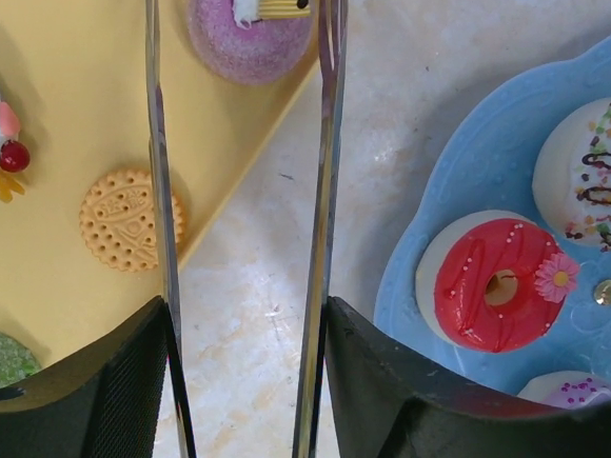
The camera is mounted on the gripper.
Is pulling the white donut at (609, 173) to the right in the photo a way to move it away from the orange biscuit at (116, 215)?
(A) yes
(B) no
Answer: A
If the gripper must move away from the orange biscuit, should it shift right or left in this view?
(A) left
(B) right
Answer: B
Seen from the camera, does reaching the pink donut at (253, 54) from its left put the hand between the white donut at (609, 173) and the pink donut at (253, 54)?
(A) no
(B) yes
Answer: A
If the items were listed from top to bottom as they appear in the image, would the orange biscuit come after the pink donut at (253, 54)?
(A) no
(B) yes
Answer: B
